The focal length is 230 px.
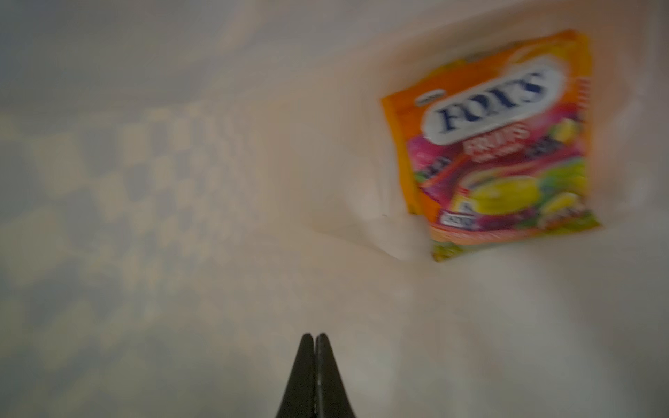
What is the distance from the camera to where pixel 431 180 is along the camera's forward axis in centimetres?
21.4

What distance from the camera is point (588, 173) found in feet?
0.641

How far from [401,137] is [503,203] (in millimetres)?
103

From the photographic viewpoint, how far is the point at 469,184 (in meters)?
0.205

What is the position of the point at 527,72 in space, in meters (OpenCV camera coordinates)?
(0.160, -0.100, 0.180)

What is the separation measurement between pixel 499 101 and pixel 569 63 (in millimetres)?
49

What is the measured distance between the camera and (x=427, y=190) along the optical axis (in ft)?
0.714

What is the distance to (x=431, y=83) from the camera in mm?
204

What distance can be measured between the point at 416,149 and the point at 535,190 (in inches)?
3.99

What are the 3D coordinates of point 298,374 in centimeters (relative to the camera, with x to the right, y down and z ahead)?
(-0.7, 4.6, 7.0)

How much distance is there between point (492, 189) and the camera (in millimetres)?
201

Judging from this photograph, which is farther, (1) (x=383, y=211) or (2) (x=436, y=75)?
(1) (x=383, y=211)

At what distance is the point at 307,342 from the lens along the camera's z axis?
0.086m

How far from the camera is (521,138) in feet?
0.617

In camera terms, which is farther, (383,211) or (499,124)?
(383,211)

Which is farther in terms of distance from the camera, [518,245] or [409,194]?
[409,194]

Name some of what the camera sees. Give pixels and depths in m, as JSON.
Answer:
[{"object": "orange-pink packet", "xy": [496, 145], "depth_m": 0.193}]

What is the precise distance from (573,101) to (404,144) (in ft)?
0.404
